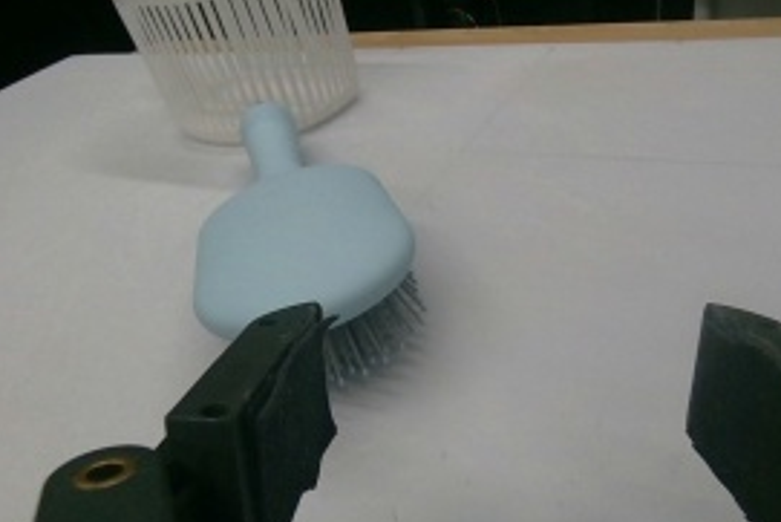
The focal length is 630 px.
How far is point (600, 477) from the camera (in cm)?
16.6
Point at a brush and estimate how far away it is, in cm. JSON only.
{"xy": [306, 237], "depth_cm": 19.9}
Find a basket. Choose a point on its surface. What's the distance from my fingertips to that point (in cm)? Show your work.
Where the fingertips would meet: at (509, 368), depth ~ 11.2 cm
Basket: at (243, 44), depth ~ 32.7 cm
Forward = object depth - fingertip depth = 32.7 - 11.2 = 21.5 cm
Right of the fingertips ~ -12.2 cm
Down from the fingertips ~ -15.7 cm
Distance = sqrt(forward**2 + right**2 + down**2) = sqrt(21.5**2 + (-12.2)**2 + (-15.7)**2) = 29.3 cm
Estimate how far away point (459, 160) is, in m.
0.311
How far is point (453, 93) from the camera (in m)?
0.376
